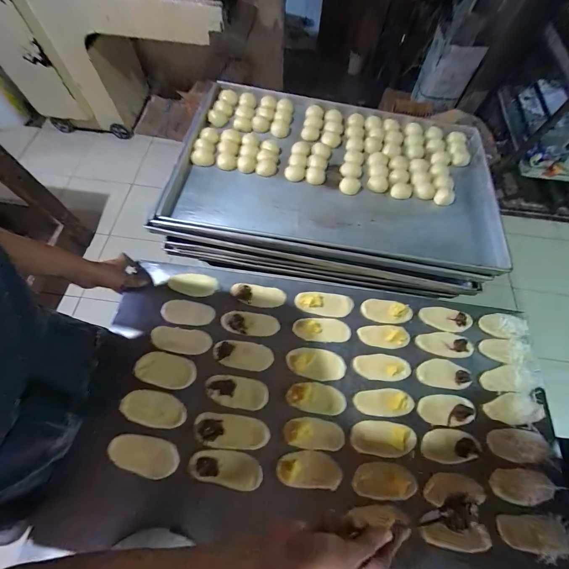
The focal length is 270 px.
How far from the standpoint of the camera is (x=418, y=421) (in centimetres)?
51.2

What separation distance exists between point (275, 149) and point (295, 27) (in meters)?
2.163

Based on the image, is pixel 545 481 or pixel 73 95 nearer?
pixel 545 481

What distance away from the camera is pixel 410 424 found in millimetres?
508

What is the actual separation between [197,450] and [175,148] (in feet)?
5.924

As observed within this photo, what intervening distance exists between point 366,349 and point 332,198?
13.55 inches

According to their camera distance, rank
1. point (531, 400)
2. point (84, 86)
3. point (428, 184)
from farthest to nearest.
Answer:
point (84, 86) > point (428, 184) > point (531, 400)

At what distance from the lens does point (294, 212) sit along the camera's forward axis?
60.7 cm

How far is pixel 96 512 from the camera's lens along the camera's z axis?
43.2 centimetres

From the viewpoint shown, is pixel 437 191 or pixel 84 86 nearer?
pixel 437 191

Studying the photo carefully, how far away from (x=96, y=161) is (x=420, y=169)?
1.950m

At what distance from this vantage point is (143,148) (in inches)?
68.40

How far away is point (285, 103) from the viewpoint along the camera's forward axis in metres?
0.692

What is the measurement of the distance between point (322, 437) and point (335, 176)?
0.568 m

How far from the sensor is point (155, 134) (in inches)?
69.98

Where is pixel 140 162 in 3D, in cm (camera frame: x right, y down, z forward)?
(-92.5, -78.4, 174.2)

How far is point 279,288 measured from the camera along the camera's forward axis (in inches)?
23.86

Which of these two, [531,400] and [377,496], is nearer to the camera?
[377,496]

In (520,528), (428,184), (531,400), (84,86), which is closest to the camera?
(520,528)

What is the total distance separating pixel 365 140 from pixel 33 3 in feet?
5.219

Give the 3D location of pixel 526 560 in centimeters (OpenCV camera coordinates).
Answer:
(39.0, 44.5, 43.8)

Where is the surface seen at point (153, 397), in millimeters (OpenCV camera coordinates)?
(-245, 211, 507)

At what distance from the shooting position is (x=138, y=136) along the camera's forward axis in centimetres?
171.3
